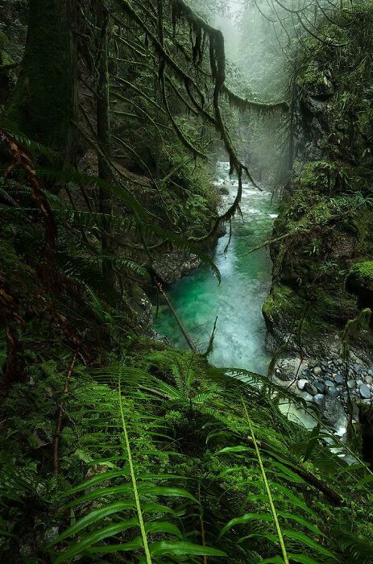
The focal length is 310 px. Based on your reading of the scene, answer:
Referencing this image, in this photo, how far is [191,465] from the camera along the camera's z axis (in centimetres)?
115

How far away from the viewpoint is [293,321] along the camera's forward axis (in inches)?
260

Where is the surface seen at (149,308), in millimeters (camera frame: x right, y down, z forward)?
(-691, 458, 6680)

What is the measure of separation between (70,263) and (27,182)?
2.37 feet

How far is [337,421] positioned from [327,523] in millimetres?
4821

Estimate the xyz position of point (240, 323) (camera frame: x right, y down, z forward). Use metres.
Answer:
(1.38, 0.93, 7.88)

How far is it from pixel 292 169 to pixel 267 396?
406 inches

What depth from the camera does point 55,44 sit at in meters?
1.72

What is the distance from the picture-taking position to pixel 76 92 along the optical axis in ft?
6.29

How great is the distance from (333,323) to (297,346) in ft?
3.50

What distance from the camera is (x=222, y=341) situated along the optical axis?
7382mm

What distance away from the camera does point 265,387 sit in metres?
1.77

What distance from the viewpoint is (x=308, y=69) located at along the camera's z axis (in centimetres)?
762

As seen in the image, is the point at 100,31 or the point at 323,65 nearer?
the point at 100,31

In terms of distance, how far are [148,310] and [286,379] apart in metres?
2.94

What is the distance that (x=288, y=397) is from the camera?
6.48ft

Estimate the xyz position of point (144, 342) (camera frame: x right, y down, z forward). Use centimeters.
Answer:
(-25, 36, 218)

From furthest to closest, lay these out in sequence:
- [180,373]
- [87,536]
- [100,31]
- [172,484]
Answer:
[100,31]
[180,373]
[172,484]
[87,536]

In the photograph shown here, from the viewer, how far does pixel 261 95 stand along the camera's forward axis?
12905 mm

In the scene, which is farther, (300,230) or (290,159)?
(290,159)

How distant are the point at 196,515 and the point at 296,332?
18.5 feet

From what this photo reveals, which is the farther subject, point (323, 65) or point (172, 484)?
point (323, 65)

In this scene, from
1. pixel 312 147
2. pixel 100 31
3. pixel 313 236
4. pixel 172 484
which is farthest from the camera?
pixel 312 147
